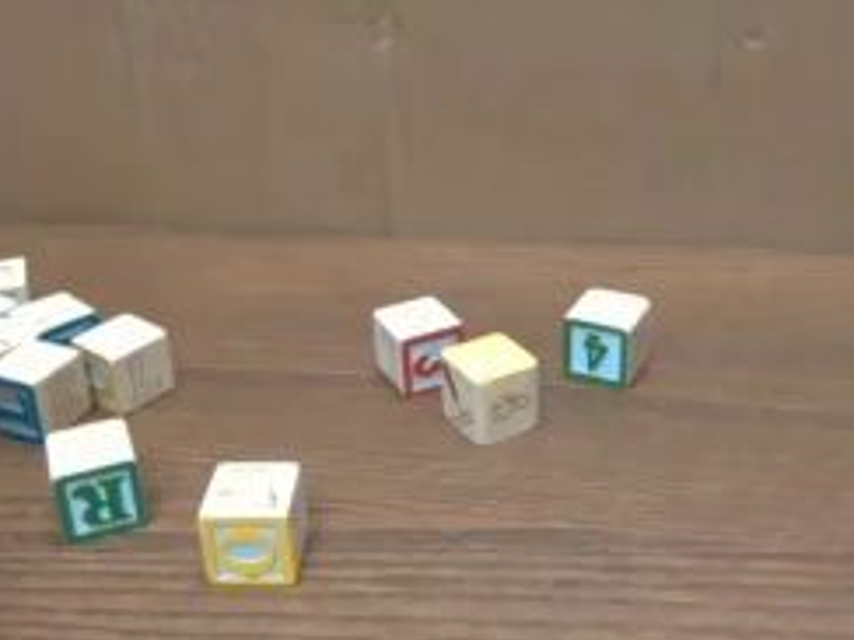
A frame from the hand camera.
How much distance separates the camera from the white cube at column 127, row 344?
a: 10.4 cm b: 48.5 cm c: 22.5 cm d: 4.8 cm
b: 48.5 cm

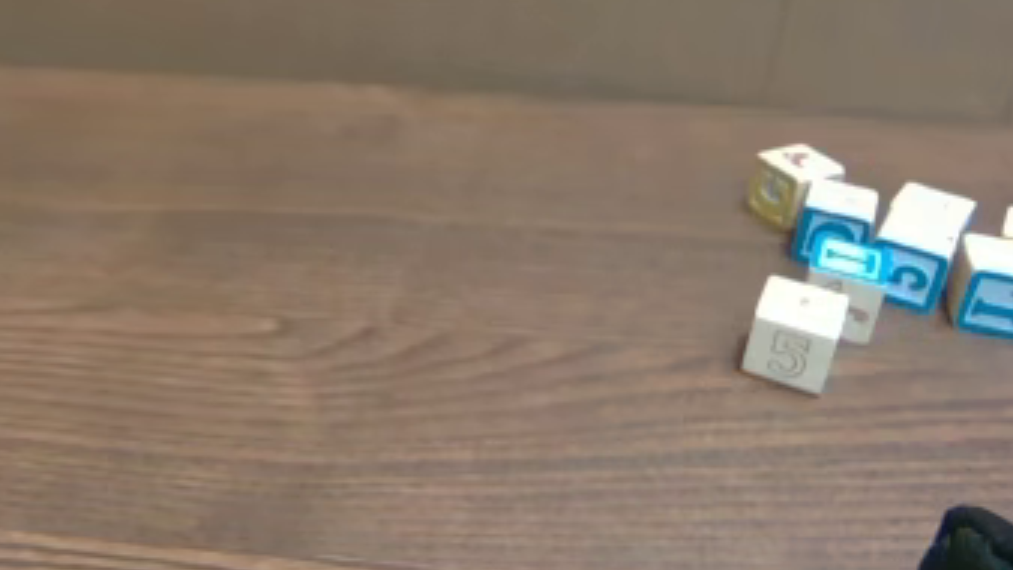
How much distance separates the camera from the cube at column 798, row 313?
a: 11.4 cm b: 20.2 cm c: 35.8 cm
c: 35.8 cm

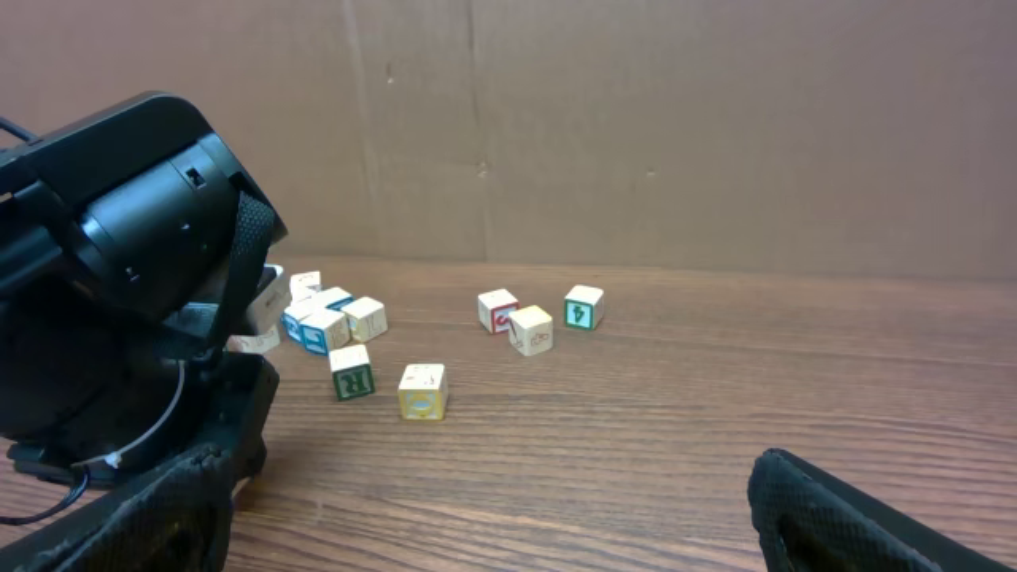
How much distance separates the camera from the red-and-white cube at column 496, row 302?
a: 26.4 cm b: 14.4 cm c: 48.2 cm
c: 48.2 cm

